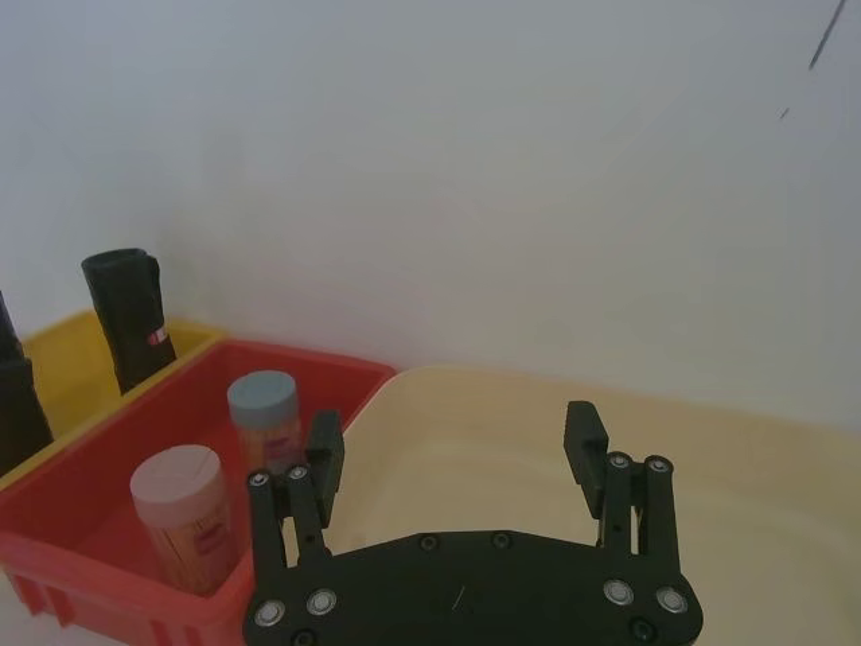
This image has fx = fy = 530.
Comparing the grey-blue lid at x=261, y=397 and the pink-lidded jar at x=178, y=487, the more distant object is the grey-blue lid.
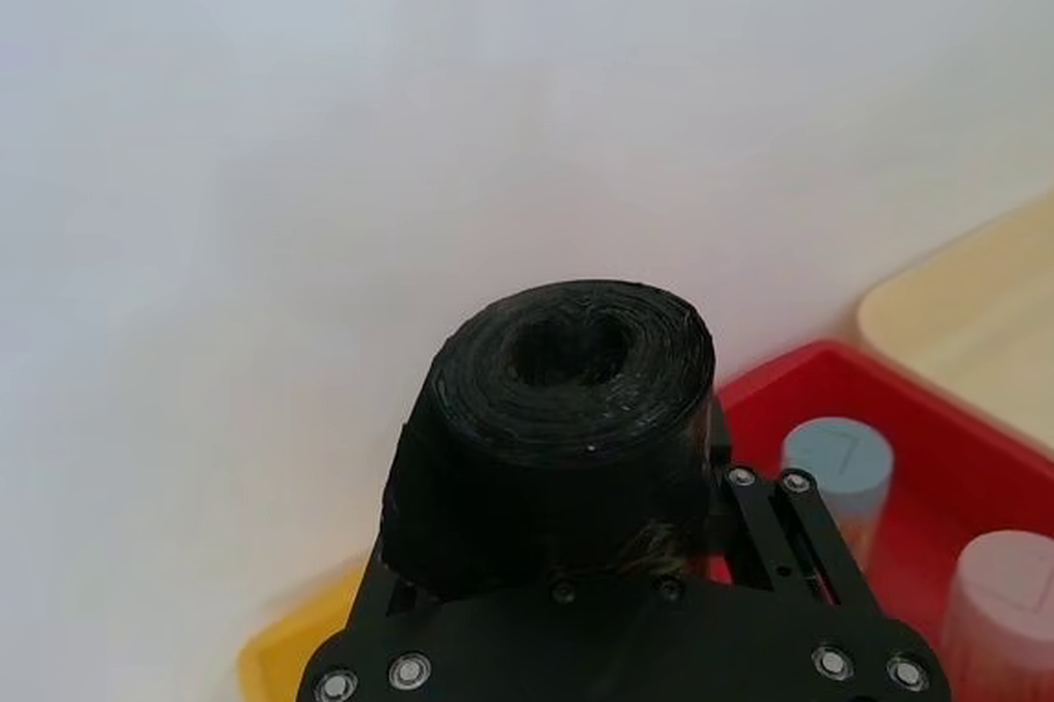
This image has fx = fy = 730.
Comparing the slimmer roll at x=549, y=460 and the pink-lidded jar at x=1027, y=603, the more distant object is the pink-lidded jar.
